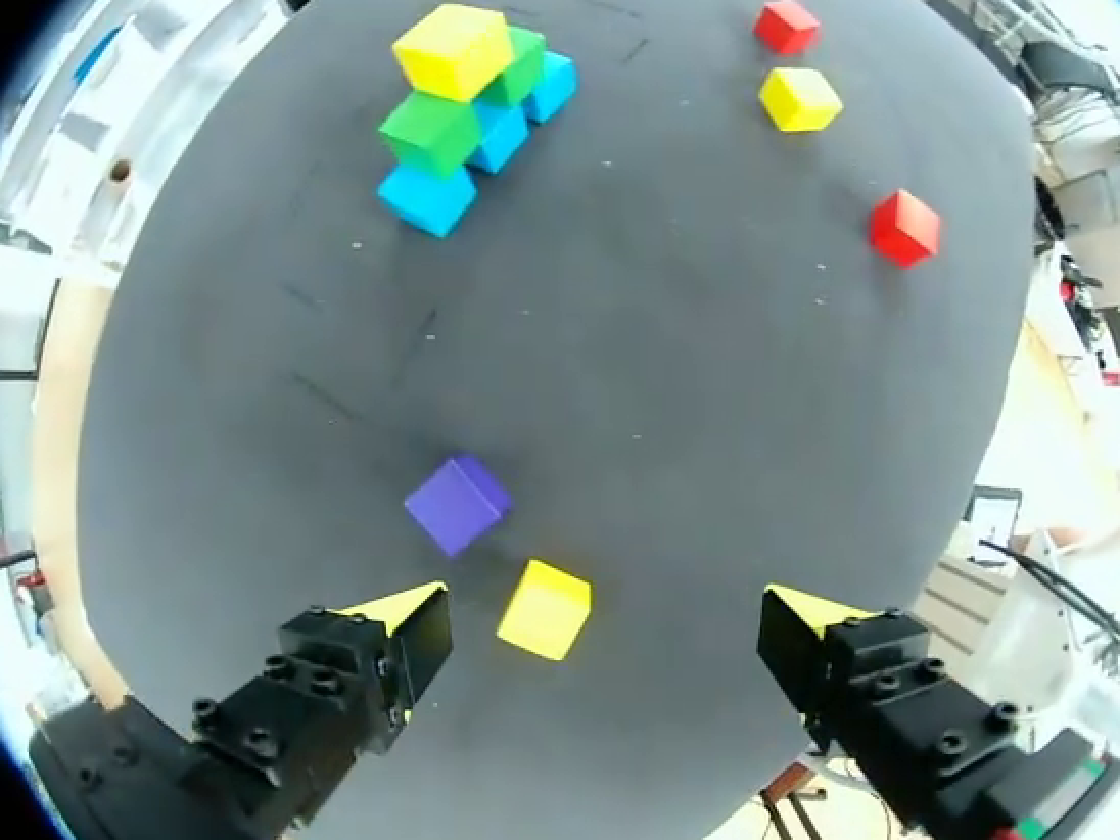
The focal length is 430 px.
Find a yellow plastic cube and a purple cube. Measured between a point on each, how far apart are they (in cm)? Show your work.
Yellow plastic cube: at (800, 99), depth: about 16.1 cm
Purple cube: at (458, 501), depth: about 16.4 cm
Gap in the image plane: about 26.4 cm
Depth gap = 16.4 - 16.1 = 0.3 cm
Total distance = sqrt(gap in the image plane^2 + depth gap^2) = sqrt(26.4^2 + 0.3^2) = 26.4 cm
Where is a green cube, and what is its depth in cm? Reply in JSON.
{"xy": [432, 133], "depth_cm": 12.7}
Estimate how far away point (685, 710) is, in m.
0.205
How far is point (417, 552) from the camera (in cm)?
19.5
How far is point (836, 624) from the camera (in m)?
0.073
